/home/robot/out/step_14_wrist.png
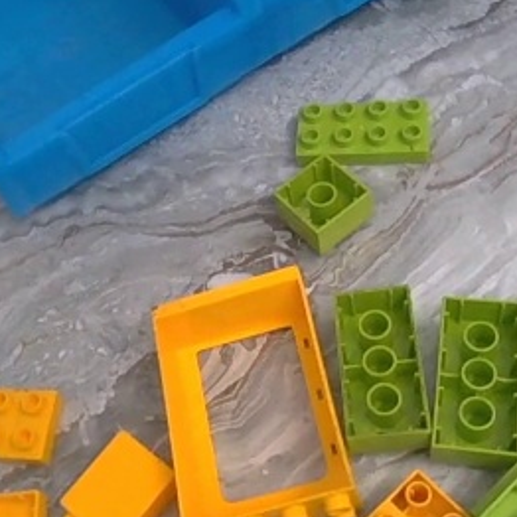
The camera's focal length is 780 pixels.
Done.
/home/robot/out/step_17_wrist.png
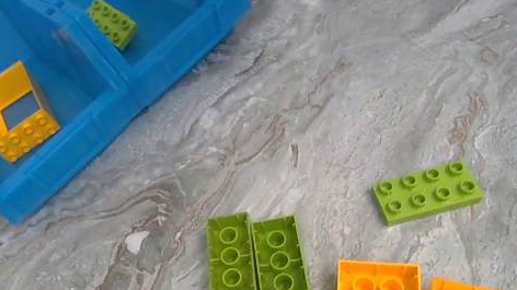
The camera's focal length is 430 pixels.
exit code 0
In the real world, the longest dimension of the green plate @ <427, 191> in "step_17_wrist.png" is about 65 mm.
